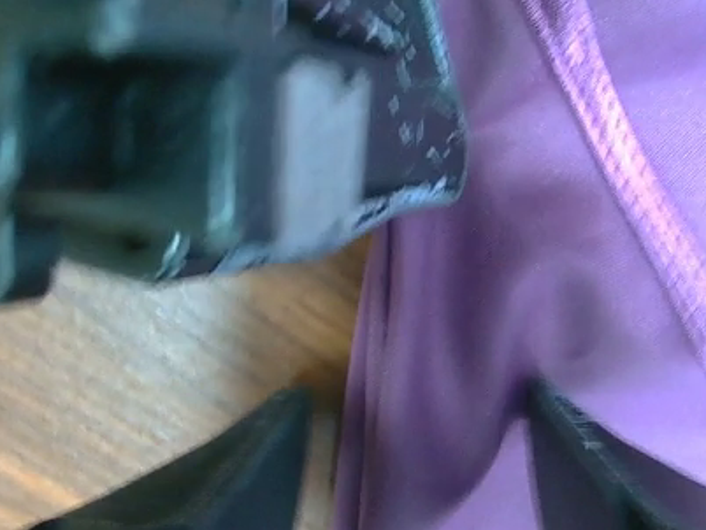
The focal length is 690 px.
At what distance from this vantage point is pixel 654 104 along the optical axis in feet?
0.435

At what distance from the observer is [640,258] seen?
0.461 ft

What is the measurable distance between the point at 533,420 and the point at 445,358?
23mm

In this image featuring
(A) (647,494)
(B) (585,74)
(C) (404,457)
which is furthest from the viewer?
(C) (404,457)

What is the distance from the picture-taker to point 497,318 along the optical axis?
14.5cm

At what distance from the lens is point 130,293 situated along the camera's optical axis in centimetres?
14.8

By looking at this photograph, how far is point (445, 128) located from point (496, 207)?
1.16 inches

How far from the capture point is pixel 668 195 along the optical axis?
0.137m

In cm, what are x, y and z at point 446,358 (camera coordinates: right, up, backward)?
(2.0, -2.0, -14.8)

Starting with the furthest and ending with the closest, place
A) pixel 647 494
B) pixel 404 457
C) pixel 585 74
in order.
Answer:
pixel 404 457 > pixel 585 74 > pixel 647 494

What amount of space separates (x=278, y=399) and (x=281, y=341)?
1.7 centimetres

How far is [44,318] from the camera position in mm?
150

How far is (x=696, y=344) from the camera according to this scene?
14.5 cm

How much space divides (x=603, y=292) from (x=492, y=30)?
58 mm

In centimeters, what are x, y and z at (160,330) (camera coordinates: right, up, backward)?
(-4.0, -1.4, -14.9)

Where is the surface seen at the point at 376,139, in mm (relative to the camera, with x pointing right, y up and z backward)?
(3, 17, -94)

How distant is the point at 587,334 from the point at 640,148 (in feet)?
0.132

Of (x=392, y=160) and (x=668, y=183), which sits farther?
(x=668, y=183)

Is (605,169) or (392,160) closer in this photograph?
(392,160)

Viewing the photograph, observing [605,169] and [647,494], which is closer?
[647,494]

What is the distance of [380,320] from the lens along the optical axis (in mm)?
146

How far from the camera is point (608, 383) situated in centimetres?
14.8
